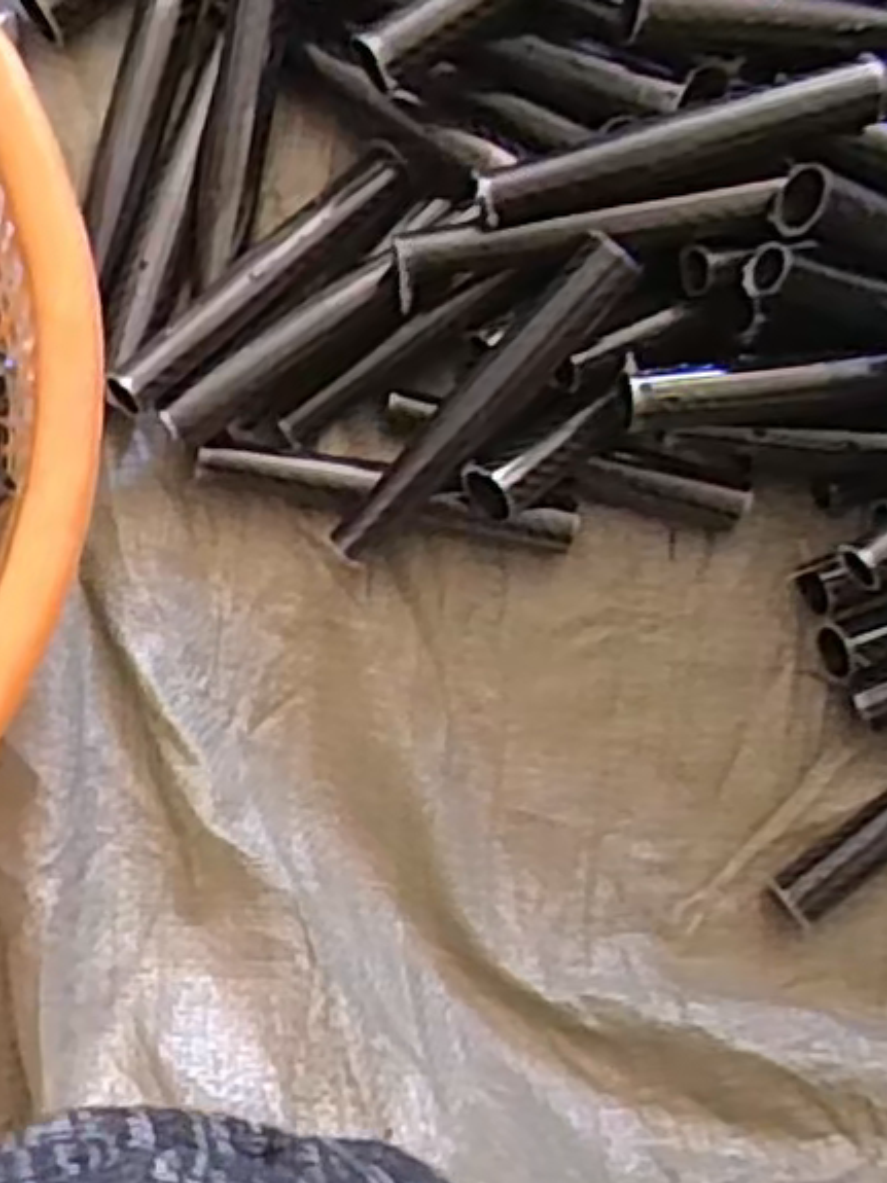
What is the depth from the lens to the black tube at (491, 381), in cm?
49.2
